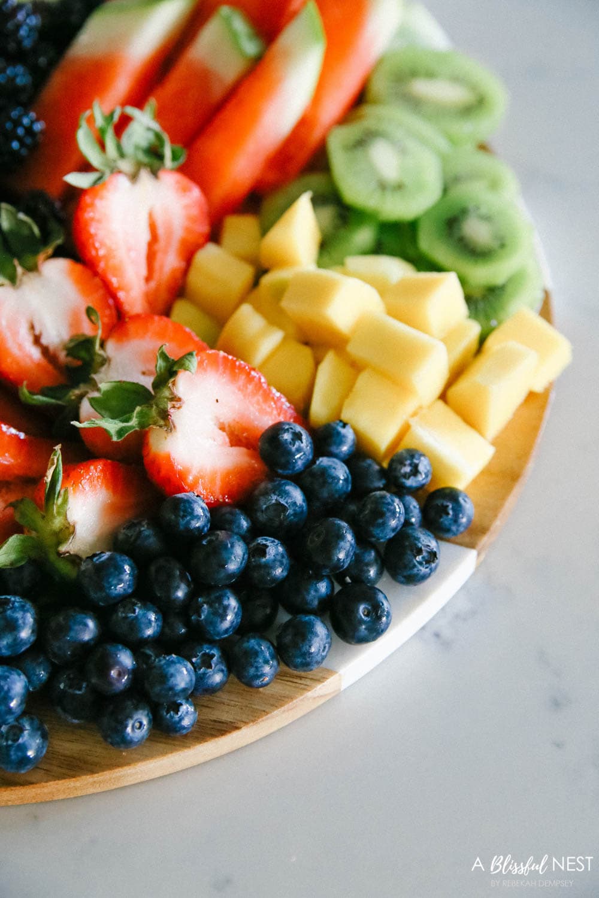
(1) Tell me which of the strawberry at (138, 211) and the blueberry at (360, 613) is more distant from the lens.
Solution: The strawberry.
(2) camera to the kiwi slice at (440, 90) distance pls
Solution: 36.5cm.
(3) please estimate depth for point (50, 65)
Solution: 35.8cm.
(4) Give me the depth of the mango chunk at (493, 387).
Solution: 28.9cm.
